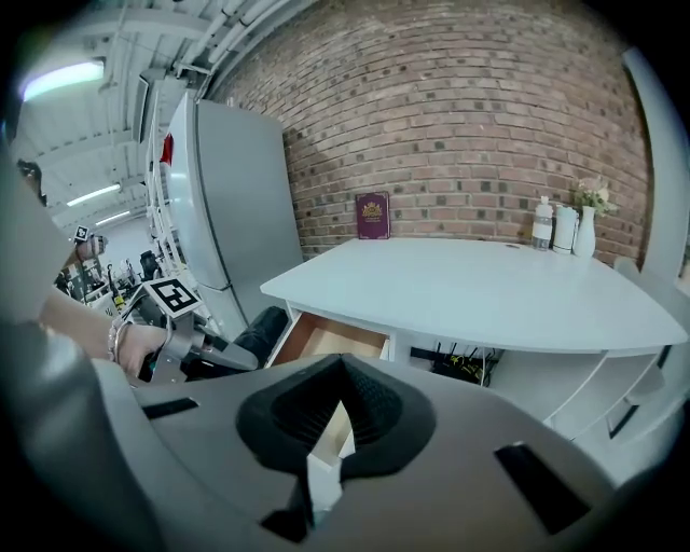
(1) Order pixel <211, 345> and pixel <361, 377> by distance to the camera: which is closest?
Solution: pixel <361, 377>
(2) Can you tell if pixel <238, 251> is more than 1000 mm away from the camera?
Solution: no
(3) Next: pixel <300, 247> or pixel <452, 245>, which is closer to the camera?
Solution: pixel <452, 245>
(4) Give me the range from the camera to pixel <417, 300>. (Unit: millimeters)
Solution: 272 mm
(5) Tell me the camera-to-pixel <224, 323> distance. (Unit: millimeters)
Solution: 849 mm
